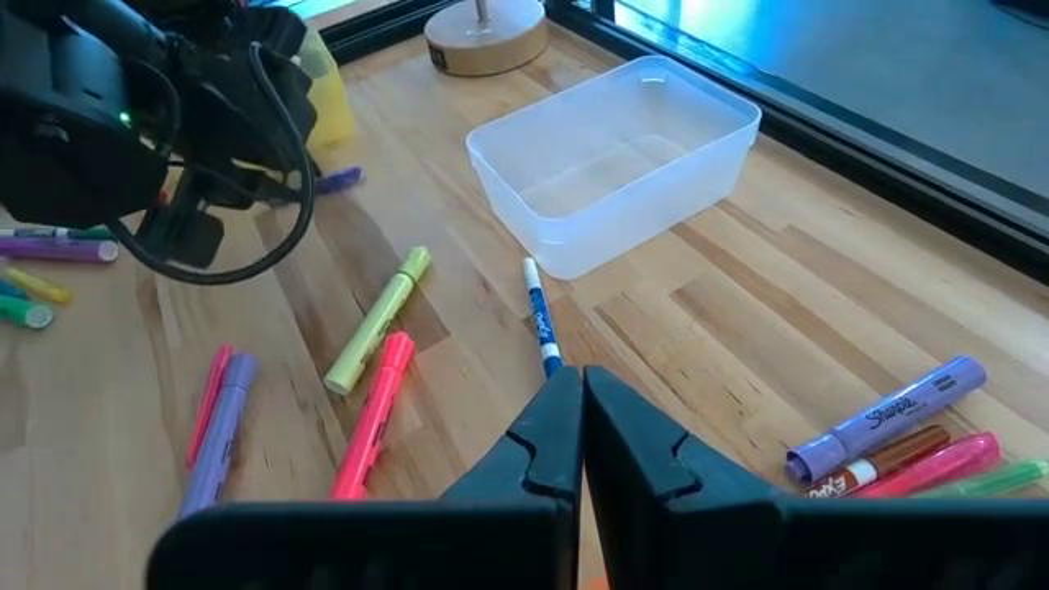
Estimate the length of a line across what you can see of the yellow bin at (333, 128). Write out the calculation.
Actual span ≈ 9.7 cm
Opposite edges: (322, 42), (331, 143)
Span in pixels = sqrt((331 - 322)^2 + (143 - 42)^2) = 101 px
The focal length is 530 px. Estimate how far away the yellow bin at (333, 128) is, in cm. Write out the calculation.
Distance from the camera = focal length * actual span / span in pixels = 530 * 9.7 / 101 = 50.9 cm
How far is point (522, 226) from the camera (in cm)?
37.2
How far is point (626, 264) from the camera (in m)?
0.38
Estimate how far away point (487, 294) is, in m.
0.38
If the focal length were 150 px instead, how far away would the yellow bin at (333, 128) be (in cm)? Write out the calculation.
Distance from the camera = focal length * actual span / span in pixels = 150 * 9.7 / 101 = 14.4 cm
